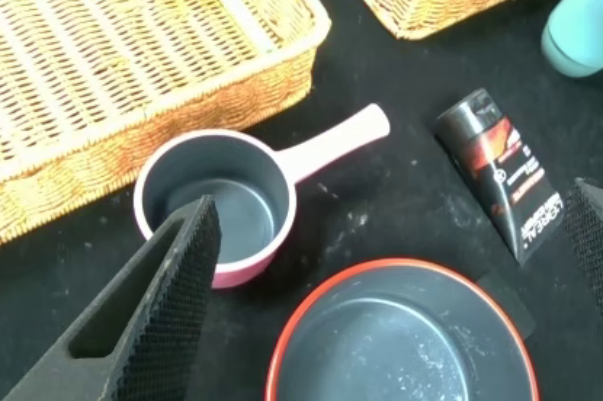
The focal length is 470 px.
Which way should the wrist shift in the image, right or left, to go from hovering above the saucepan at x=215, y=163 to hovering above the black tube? right
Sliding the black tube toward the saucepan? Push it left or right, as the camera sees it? left
